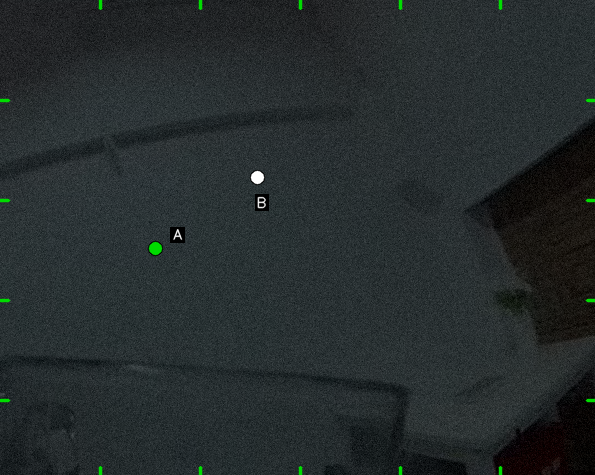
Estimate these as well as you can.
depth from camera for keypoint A 112.2 cm
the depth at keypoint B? 141.3 cm
